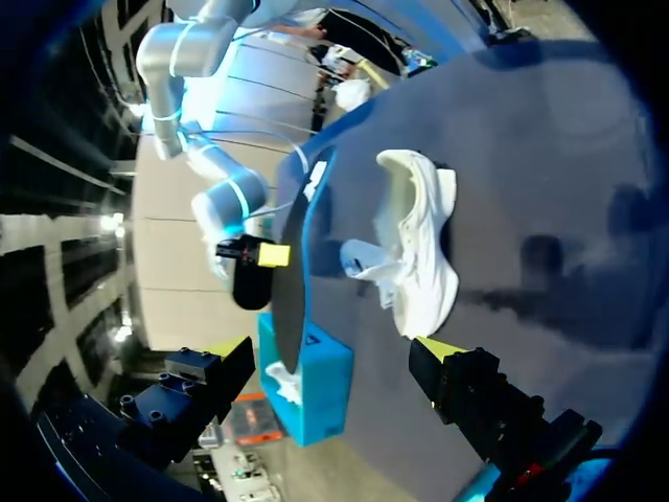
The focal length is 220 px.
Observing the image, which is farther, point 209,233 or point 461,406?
point 209,233

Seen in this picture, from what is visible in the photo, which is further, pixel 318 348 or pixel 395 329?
pixel 318 348

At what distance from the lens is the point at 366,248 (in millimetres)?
294

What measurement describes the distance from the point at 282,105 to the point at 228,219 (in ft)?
7.49

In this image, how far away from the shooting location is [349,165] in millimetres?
537

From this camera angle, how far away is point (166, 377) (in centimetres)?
5.7

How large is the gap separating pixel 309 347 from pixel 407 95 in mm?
626

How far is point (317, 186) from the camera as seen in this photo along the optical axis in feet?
0.73

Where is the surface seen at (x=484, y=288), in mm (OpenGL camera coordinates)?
(217, -46, -261)

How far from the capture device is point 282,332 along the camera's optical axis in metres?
0.23

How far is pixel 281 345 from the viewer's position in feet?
0.75

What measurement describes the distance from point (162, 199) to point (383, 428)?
7.613ft

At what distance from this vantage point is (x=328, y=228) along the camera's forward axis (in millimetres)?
610

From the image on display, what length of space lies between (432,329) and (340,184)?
1.400ft

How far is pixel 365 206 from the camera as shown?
485mm

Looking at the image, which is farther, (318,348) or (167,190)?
(167,190)

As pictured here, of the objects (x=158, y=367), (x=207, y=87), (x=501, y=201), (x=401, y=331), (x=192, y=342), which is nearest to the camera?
(x=501, y=201)

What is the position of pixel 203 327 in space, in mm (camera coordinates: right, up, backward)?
(-1513, -837, -2170)

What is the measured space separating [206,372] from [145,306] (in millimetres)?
2670

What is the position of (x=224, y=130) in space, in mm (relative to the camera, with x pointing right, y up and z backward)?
(-1039, 1205, -1680)

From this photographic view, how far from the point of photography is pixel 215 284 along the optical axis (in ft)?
7.11

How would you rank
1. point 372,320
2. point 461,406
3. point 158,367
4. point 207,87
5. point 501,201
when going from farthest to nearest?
point 158,367 > point 207,87 > point 372,320 > point 501,201 > point 461,406

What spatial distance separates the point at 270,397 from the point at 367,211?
686 mm
